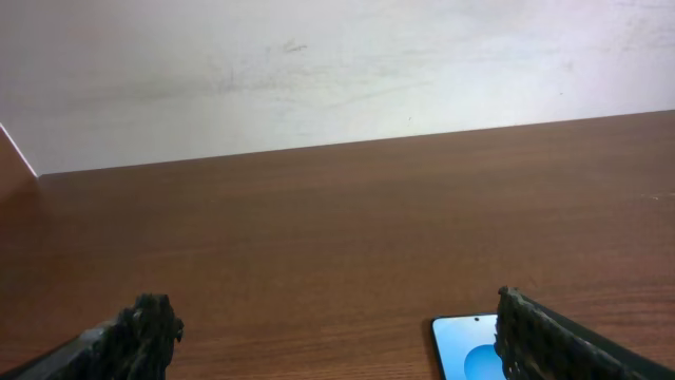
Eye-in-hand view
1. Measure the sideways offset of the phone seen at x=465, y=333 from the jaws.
That's 0.100 metres to the right.
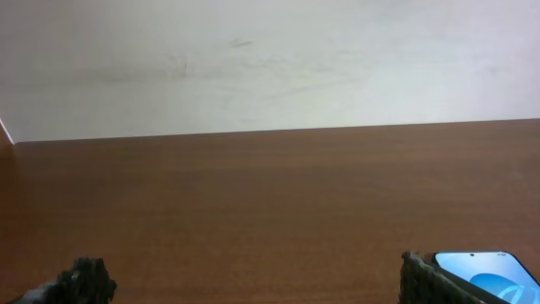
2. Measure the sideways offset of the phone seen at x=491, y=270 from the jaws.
That's 0.220 metres to the right.
